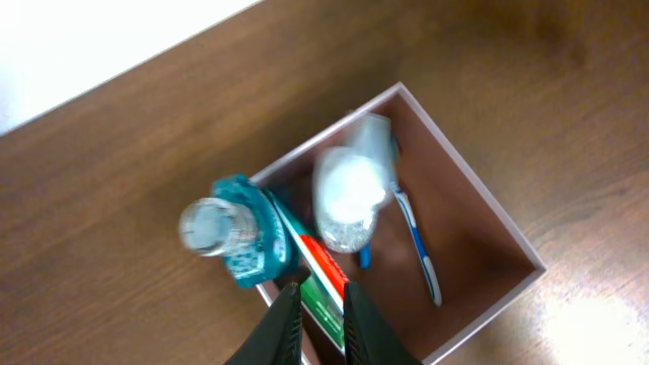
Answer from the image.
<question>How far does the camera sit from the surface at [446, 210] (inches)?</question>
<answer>13.4 in.</answer>
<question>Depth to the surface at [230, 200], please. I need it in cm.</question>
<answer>22.0 cm.</answer>
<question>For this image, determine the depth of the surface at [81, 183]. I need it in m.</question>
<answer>0.360 m.</answer>
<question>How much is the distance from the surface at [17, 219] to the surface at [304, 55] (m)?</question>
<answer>0.365 m.</answer>
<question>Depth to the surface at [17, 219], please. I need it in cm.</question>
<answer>35.1 cm.</answer>
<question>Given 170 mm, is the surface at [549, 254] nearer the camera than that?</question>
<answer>No.</answer>
